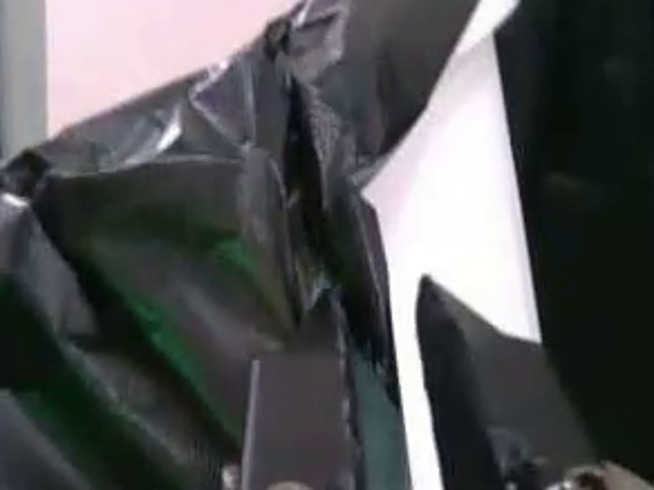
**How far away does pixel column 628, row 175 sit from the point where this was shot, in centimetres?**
Close to 38.4 centimetres.

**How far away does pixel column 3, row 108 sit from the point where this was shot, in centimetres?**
Close to 111.8 centimetres.

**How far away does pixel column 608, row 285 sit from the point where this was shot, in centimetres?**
Close to 39.2 centimetres.

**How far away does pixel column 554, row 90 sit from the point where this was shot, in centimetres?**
Close to 41.0 centimetres.

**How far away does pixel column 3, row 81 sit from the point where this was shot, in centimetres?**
Close to 110.7 centimetres.

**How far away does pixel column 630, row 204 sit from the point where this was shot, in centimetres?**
Close to 38.3 centimetres.

